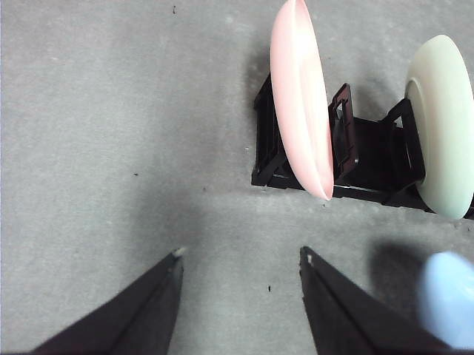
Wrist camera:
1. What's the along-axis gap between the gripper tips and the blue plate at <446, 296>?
Still 16.8 cm.
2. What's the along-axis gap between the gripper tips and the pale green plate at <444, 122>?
Still 18.9 cm.
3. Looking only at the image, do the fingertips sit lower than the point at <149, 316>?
No.
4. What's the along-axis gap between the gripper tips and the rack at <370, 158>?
Still 30.8 cm.
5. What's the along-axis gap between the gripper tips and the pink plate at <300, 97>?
Still 15.0 cm.
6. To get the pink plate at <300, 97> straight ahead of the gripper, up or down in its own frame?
Shift up.
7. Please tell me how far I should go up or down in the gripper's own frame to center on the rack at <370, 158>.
The up/down offset of the rack at <370, 158> from the tool axis, in the gripper frame, is 5.7 cm down.
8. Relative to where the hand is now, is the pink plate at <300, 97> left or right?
Right, that's it.
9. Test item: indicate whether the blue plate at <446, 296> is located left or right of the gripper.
It's right for the blue plate at <446, 296>.
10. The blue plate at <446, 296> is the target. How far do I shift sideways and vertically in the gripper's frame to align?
Move the gripper 20.2 cm to the right and 15.8 cm down.
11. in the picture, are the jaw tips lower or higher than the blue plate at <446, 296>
The jaw tips are higher in the picture.
